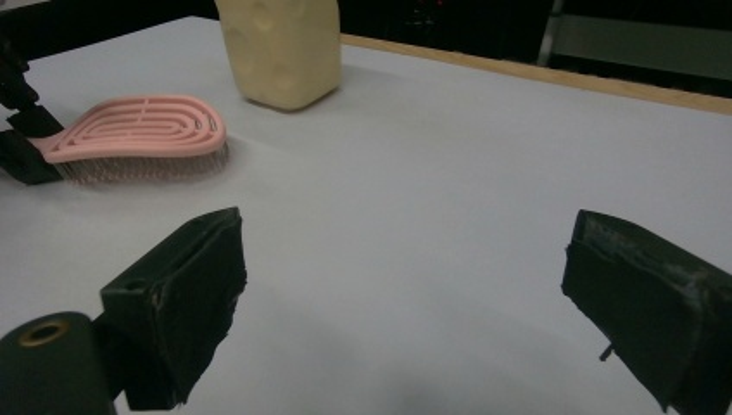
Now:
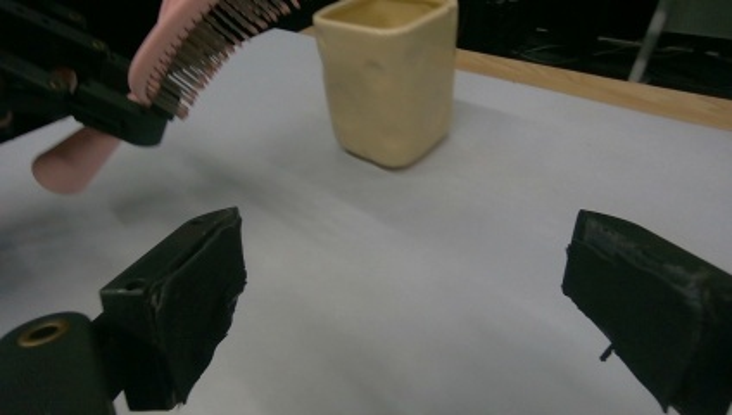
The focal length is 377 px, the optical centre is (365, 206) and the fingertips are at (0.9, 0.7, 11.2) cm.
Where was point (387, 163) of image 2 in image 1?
[283, 106]
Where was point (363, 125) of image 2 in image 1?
[258, 68]
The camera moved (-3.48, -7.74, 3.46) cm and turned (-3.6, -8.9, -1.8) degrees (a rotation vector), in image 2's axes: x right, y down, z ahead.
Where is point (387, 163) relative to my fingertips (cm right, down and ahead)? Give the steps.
In image 1: (283, 106)
Lens distortion: small
Corrected for the turn = (283, 106) rotated by (3.6, 8.9, 1.8) degrees = (345, 81)
Parallax in y = 81 - 163 = -82 px
Pixels from centre = 81 - 206 = -125 px
Depth = (focal length × move down - pixels from centre × move ahead) / parallax = (377 × (-7.74) - (-125) × 3.46) / (-82) = (-2917.98 - (-432.5)) / (-82) = -2485.48 / (-82) = 30.3 cm
Right of the camera = (x - centre x) × depth / focal length = (387 - 365) × 30.3 / 377 = 1.8 cm
Down from the camera = (y - centre y) × depth / focal length = (163 - 206) × 30.3 / 377 = -3.5 cm
From the fingertips = (right, down, depth) - fingertips = (1.8, -3.5, 30.3) - (0.9, 0.7, 11.2) = (0.9, -4.2, 19.1) cm
Between the fingers? no
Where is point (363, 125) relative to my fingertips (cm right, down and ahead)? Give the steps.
In image 1: (258, 68)
Lens distortion: small
Corrected for the turn = (258, 68) rotated by (3.6, 8.9, 1.8) degrees = (322, 43)
Parallax in y = 43 - 125 = -82 px
Pixels from centre = 43 - 206 = -163 px
Depth = (focal length × move down - pixels from centre × move ahead) / parallax = (377 × (-7.74) - (-163) × 3.46) / (-82) = (-2917.98 - (-563.98)) / (-82) = -2354 / (-82) = 28.7 cm
Right of the camera = (x - centre x) × depth / focal length = (363 - 365) × 28.7 / 377 = -0.2 cm
Down from the camera = (y - centre y) × depth / focal length = (125 - 206) × 28.7 / 377 = -6.2 cm
From the fingertips = (right, down, depth) - fingertips = (-0.2, -6.2, 28.7) - (0.9, 0.7, 11.2) = (-1.1, -6.9, 17.5) cm
Between the fingers? no
